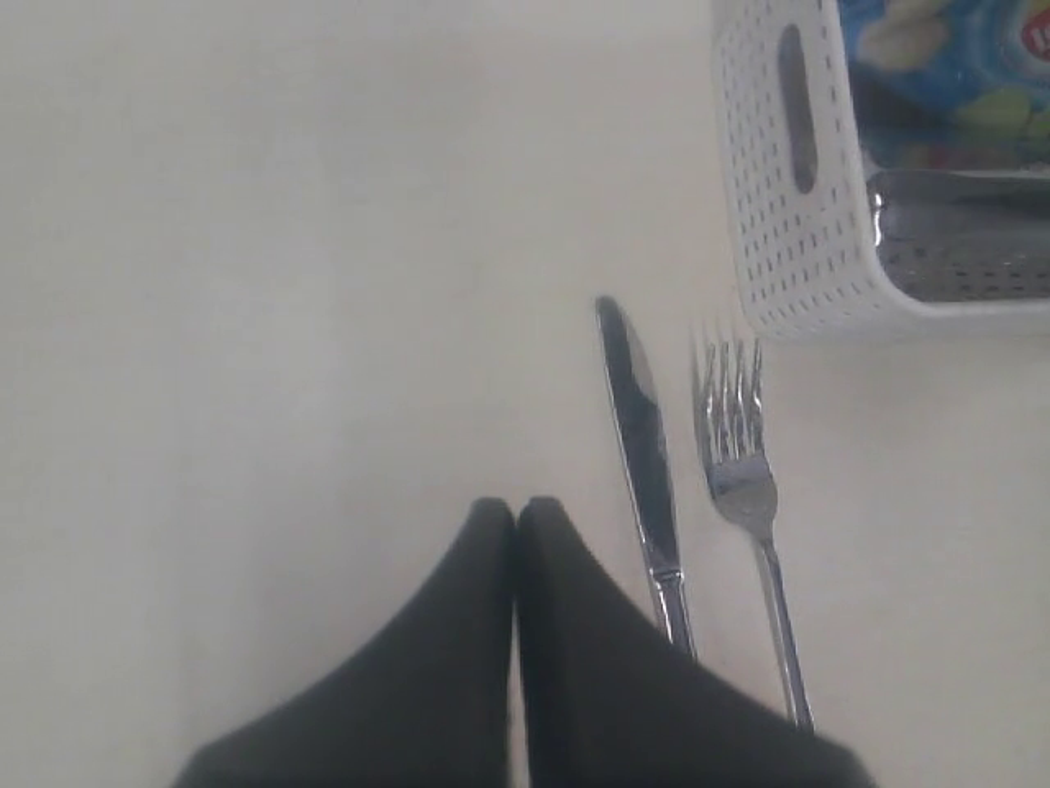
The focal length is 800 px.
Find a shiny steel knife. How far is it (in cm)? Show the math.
Location: (640, 427)
Edges: (627, 481), (668, 472)
Size in pixels = √((668 - 627)² + (481 - 472)²) = 42 px
Real size ≈ 1.6 cm
Depth = focal length · real size / size in pixels = 800 · 1.6 / 42 = 30.5 cm
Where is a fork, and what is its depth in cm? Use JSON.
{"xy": [727, 401], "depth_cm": 29.6}
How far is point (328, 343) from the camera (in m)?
0.273
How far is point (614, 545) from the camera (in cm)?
27.9
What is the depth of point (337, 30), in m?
0.294
